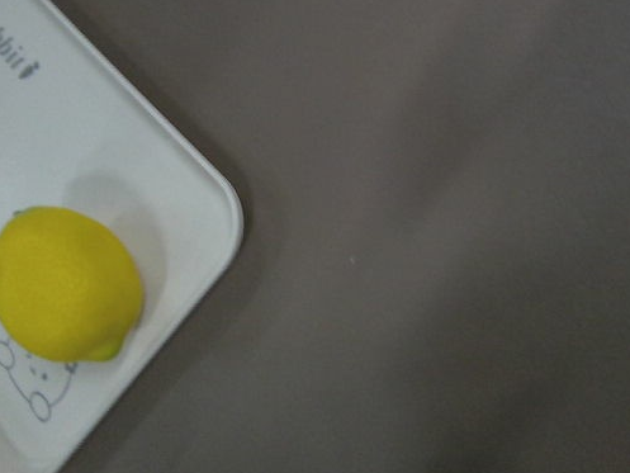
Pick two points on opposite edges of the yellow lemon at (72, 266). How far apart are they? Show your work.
Real size ≈ 7.0 cm
Edges: (30, 351), (95, 221)
Size in the image = √((95 - 30)² + (351 - 221)²) = 145 px
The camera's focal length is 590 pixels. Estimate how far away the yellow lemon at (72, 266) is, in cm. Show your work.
Distance = focal length × real size / size in the image = 590 × 7.0 / 145 = 28.5 cm
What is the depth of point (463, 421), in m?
0.270
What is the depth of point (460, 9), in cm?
28.9
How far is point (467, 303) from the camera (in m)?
0.274
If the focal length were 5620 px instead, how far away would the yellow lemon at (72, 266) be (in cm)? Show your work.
Distance = focal length × real size / size in the image = 5620 × 7.0 / 145 = 271.3 cm
